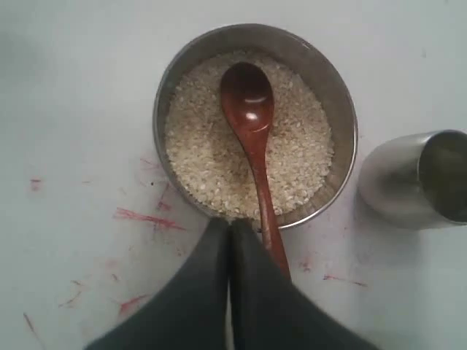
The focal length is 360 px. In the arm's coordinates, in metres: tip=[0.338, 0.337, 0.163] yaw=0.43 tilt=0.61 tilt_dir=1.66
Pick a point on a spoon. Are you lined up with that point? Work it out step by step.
Spoon: pixel (252, 124)
Spot straight below the gripper: (180, 244)
Gap right in the picture ≈ 0.036 m
Gap up in the picture ≈ 0.076 m
Picture right, in the arm's axes = (cos(yaw), sin(yaw)) = (cos(0.43), sin(0.43)) = (0.909, 0.417)
Picture up, in the arm's axes = (-sin(yaw), cos(yaw)) = (-0.417, 0.909)
Move = gap right × picture right + gap up × picture up = 0.036 × (0.909, 0.417) + 0.076 × (-0.417, 0.909) = (0.001, 0.084) m
Target = tip + move = (0.338, 0.337) + (0.001, 0.084) = (0.339, 0.421) m
Length of the move = √(0.001² + 0.084²) = 0.084 m
Lined up (within 0.02 m)? 0.084 ≥ 0.02, so no
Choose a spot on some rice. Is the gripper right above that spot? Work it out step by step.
Rice: pixel (198, 146)
Spot straight below the gripper: (180, 244)
Gap right in the picture ≈ 0.004 m
Gap up in the picture ≈ 0.063 m
Picture right, in the arm's axes = (cos(yaw), sin(yaw)) = (cos(0.43), sin(0.43)) = (0.909, 0.417)
Picture up, in the arm's axes = (-sin(yaw), cos(yaw)) = (-0.417, 0.909)
Move = gap right × picture right + gap up × picture up = 0.004 × (0.909, 0.417) + 0.063 × (-0.417, 0.909) = (-0.023, 0.059) m
Target = tip + move = (0.338, 0.337) + (-0.023, 0.059) = (0.315, 0.396) m
Length of the move = √((-0.023)² + 0.059²) = 0.063 m
Lined up (within 0.02 m)? 0.063 ≥ 0.02, so no
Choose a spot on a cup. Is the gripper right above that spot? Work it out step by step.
Cup: pixel (400, 181)
Spot straight below the gripper: (180, 244)
Gap right in the picture ≈ 0.156 m
Gap up in the picture ≈ 0.047 m
Picture right, in the arm's axes = (cos(yaw), sin(yaw)) = (cos(0.43), sin(0.43)) = (0.909, 0.417)
Picture up, in the arm's axes = (-sin(yaw), cos(yaw)) = (-0.417, 0.909)
Move = gap right × picture right + gap up × picture up = 0.156 × (0.909, 0.417) + 0.047 × (-0.417, 0.909) = (0.122, 0.108) m
Target = tip + move = (0.338, 0.337) + (0.122, 0.108) = (0.460, 0.445) m
Length of the move = √(0.122² + 0.108²) = 0.163 m
Lined up (within 0.02 m)? 0.163 ≥ 0.02, so no
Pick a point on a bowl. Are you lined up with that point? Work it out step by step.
Bowl: pixel (343, 103)
Spot straight below the gripper: (180, 244)
Gap right in the picture ≈ 0.099 m
Gap up in the picture ≈ 0.096 m
Picture right, in the arm's axes = (cos(yaw), sin(yaw)) = (cos(0.43), sin(0.43)) = (0.909, 0.417)
Picture up, in the arm's axes = (-sin(yaw), cos(yaw)) = (-0.417, 0.909)
Move = gap right × picture right + gap up × picture up = 0.099 × (0.909, 0.417) + 0.096 × (-0.417, 0.909) = (0.050, 0.129) m
Target = tip + move = (0.338, 0.337) + (0.050, 0.129) = (0.388, 0.466) m
Length of the move = √(0.050² + 0.129²) = 0.138 m
Lined up (within 0.02 m)? 0.138 ≥ 0.02, so no
